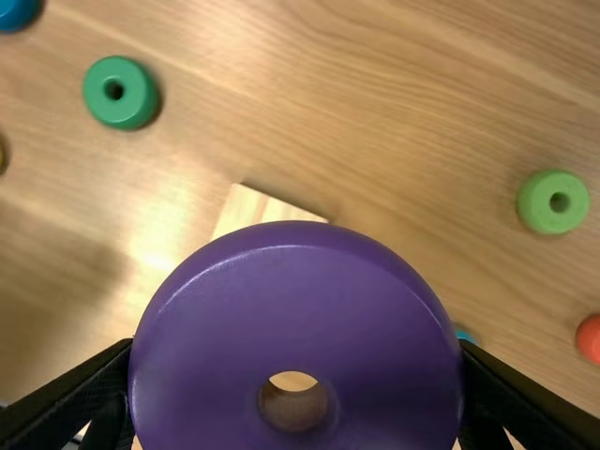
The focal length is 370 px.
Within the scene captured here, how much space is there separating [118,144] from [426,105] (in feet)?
0.86

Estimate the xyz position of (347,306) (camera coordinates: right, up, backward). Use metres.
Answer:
(0.011, -0.016, -0.074)

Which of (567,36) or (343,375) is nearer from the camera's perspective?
(343,375)

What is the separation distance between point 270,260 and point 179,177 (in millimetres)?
261

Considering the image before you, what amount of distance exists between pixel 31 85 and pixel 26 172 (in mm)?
74

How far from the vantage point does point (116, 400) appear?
0.07 m

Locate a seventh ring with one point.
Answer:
(217, 328)

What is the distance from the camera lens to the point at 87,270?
31.9 cm

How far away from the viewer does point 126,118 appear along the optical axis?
28.8cm

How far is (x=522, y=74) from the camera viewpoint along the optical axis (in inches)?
11.90

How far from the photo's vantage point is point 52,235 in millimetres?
316

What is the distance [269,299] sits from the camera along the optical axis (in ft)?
0.24

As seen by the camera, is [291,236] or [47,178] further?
[47,178]

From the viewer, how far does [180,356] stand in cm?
7.6

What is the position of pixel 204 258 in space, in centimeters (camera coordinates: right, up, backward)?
(-1.9, -0.7, -7.6)

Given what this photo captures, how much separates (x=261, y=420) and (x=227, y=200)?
9.06 inches

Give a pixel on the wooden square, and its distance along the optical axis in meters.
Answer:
(258, 211), 0.295 meters

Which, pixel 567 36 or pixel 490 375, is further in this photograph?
pixel 567 36

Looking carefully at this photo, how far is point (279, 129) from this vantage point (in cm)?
30.8
